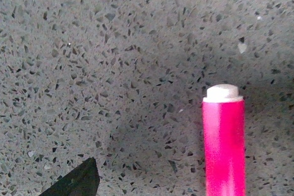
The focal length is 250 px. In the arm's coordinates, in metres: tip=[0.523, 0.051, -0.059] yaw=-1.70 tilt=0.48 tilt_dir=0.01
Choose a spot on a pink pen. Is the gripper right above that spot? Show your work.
Pink pen: pixel (224, 169)
Where the gripper would land: (195, 163)
Error right in the image ~ 0.010 m
Error up in the image ~ 0.000 m
Image right, in the arm's axes = (cos(yaw), sin(yaw)) = (cos(-1.70), sin(-1.70)) = (-0.129, -0.992)
Image up, in the arm's axes = (-sin(yaw), cos(yaw)) = (0.992, -0.129)
Move = error right * image right + error up * image up = 0.010 * (-0.129, -0.992) + 0.000 * (0.992, -0.129) = (-0.001, -0.010) m
New position = tip + move = (0.523, 0.051) + (-0.001, -0.010) = (0.522, 0.041) m
Distance to move = sqrt((-0.001)**2 + (-0.010)**2) = 0.010 m
Lined up (within 0.02 m)? 0.010 < 0.02, so yes
